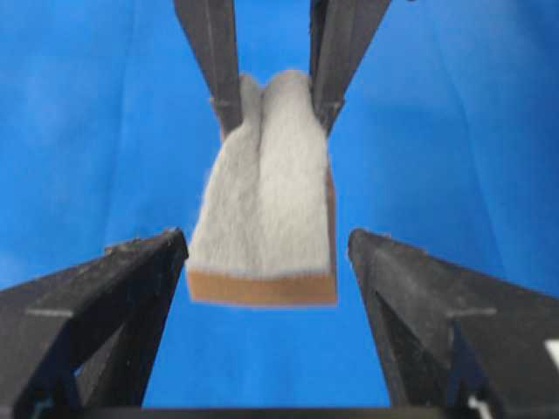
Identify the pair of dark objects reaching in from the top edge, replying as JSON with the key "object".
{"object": "gripper fingers"}

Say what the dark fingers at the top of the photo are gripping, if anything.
They are pinching a soft-looking, whitish object with a tan-brown lower edge.

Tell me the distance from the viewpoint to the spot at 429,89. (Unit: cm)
49.7 centimetres.

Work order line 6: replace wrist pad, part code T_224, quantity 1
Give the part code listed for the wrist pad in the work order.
The part code for the wrist pad is T_224.

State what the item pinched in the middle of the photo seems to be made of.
It seems to be made of a soft, bendable material such as foam or fabric, though the exact material is unclear.

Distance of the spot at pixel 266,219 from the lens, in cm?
22.4 centimetres.

